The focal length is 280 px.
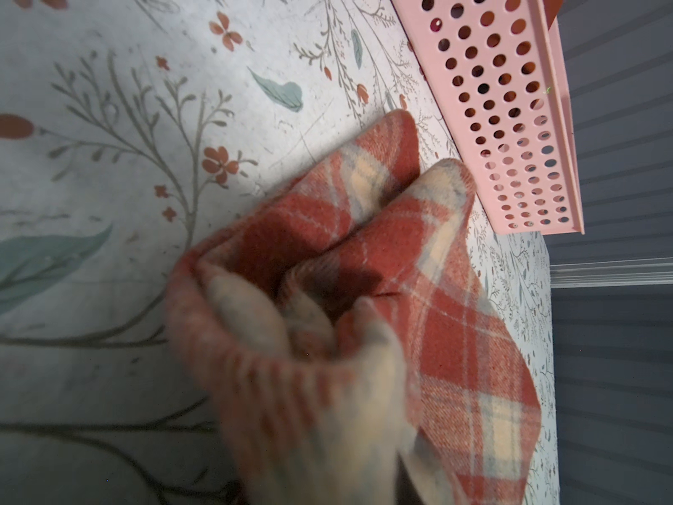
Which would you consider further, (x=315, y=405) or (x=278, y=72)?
(x=278, y=72)

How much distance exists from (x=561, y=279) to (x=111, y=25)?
2.811 feet

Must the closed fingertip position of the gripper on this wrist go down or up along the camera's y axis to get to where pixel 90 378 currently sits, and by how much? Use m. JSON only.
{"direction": "up", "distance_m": 0.021}

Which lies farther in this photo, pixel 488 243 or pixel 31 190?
pixel 488 243

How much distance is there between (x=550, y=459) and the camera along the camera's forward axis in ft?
1.47

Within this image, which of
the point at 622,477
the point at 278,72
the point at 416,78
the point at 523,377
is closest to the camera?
the point at 278,72

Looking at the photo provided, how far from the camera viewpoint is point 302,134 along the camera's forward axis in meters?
0.13

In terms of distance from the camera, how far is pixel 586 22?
0.36 m

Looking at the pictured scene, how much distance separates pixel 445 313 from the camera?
17.8 cm

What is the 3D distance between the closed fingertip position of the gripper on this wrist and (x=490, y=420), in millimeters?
138

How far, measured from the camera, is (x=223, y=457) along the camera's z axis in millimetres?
88

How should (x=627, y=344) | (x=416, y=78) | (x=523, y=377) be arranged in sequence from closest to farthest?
(x=523, y=377) → (x=416, y=78) → (x=627, y=344)

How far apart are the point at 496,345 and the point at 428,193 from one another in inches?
4.57

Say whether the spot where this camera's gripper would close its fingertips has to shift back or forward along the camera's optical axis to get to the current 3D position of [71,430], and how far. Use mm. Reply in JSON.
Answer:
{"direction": "back", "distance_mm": 32}

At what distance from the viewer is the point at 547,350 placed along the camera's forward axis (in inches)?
21.32

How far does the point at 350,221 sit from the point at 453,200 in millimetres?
77

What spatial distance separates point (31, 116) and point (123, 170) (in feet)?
0.07

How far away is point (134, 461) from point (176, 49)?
0.12 m

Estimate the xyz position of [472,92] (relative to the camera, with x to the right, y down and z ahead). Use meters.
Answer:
(0.111, -0.123, 0.237)

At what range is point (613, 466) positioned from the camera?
491mm

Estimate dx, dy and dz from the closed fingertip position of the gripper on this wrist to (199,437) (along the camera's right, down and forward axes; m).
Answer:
(-0.038, 0.002, -0.011)

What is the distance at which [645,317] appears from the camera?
0.57 metres

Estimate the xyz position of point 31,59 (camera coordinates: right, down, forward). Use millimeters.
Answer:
(-73, -43, 65)

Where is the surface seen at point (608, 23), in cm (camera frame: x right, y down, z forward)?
(33.1, -26.2, 35.6)

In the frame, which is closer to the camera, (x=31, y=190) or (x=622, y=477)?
(x=31, y=190)

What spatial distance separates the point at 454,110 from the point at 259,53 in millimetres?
197

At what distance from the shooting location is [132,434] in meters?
0.07
